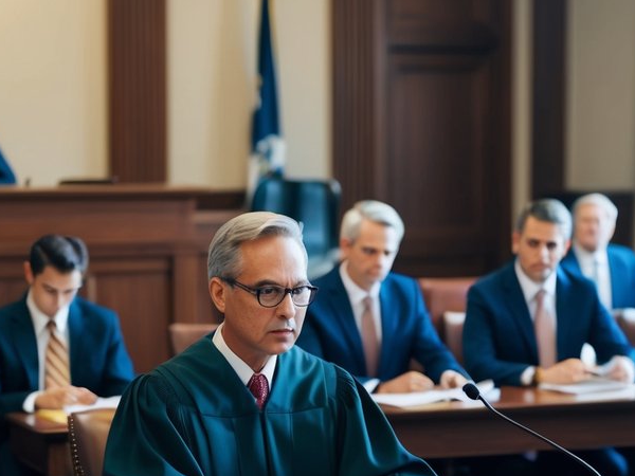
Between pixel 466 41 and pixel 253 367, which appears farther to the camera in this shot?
pixel 466 41

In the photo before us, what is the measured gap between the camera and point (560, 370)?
483 centimetres

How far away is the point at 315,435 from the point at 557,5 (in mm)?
7401

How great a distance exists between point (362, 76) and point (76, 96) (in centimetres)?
195

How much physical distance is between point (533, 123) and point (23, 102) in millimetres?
3615

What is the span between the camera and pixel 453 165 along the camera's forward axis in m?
9.52

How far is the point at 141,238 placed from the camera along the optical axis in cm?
584

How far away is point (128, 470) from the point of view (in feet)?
8.13

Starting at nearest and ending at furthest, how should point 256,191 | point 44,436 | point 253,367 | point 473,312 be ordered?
point 253,367 < point 44,436 < point 473,312 < point 256,191

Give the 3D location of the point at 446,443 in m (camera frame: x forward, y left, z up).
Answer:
(4.29, -0.41, -0.66)

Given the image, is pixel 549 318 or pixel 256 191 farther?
pixel 256 191

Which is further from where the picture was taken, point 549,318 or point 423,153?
point 423,153

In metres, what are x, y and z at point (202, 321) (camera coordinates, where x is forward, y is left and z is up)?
(5.89, 0.51, -0.37)

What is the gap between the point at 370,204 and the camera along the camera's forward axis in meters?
5.14

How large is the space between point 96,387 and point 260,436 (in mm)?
2283

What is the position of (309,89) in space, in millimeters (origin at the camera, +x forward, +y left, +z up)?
(8925, 55, 983)

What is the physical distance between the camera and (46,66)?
8.24 metres

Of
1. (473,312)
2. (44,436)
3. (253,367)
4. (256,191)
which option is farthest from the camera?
(256,191)

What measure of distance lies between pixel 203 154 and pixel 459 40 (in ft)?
6.72

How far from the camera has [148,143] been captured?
8.41 meters

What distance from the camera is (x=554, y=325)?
5383 mm

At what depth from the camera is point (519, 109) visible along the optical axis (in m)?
9.59

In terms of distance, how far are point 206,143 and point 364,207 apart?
146 inches
